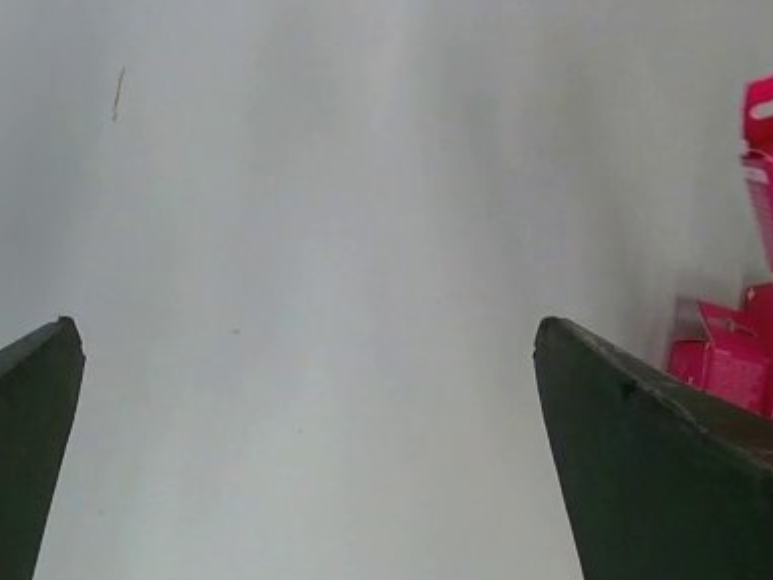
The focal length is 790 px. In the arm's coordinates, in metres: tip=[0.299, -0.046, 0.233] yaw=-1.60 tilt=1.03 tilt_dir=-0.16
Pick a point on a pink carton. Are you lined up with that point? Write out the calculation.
Pink carton: pixel (725, 361)
Where the gripper would land if lowered straight down: (207, 347)
Error right in the image ~ 0.255 m
Error up in the image ~ -0.009 m
Image right, in the arm's axes = (cos(yaw), sin(yaw)) = (cos(-1.60), sin(-1.60)) = (-0.029, -1.000)
Image up, in the arm's axes = (-sin(yaw), cos(yaw)) = (1.000, -0.029)
Move = error right * image right + error up * image up = 0.255 * (-0.029, -1.000) + (-0.009) * (1.000, -0.029) = (-0.016, -0.255) m
Target = tip + move = (0.299, -0.046) + (-0.016, -0.255) = (0.283, -0.301) m
Distance to move = sqrt((-0.016)**2 + (-0.255)**2) = 0.256 m
Lined up (within 0.02 m)? 0.256 >= 0.02, so no
